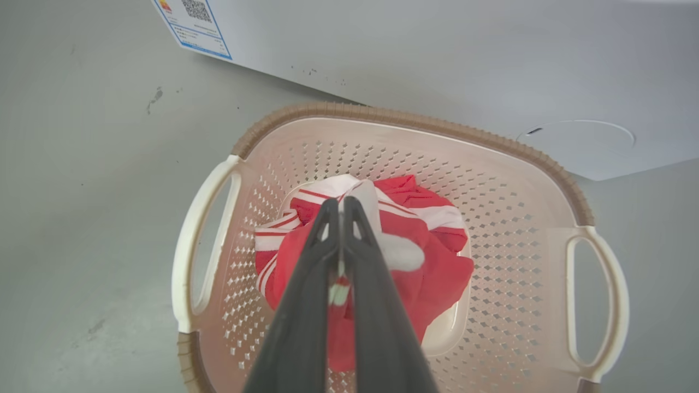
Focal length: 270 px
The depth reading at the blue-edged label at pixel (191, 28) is 306 mm.
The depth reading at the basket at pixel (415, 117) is 222 mm.
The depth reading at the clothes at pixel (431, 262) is 261 mm.
